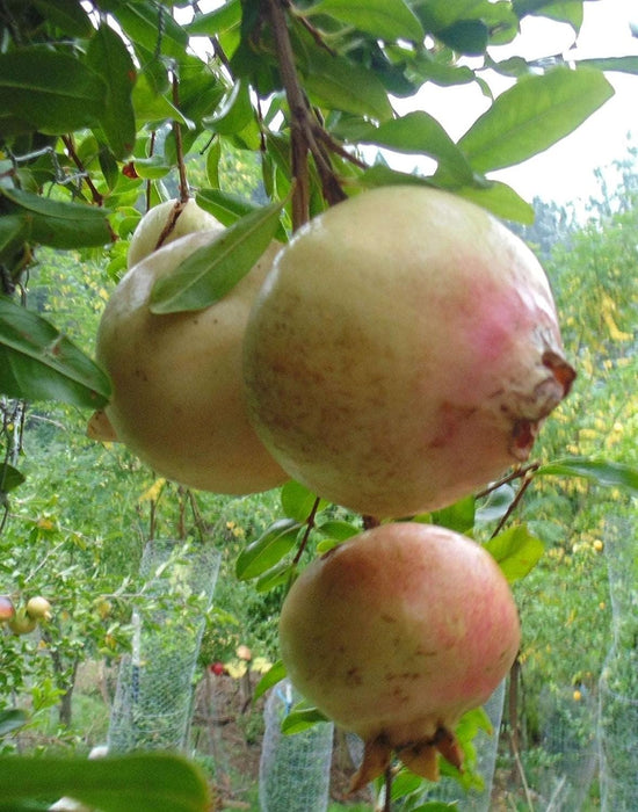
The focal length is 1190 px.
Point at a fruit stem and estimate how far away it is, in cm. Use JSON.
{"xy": [179, 143], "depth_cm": 49.3}
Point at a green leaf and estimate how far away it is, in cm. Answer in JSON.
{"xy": [534, 116], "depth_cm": 40.7}
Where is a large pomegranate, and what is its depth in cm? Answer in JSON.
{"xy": [403, 352], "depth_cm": 32.2}
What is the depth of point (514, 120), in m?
0.407
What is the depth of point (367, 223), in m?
0.339
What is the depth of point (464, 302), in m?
0.326
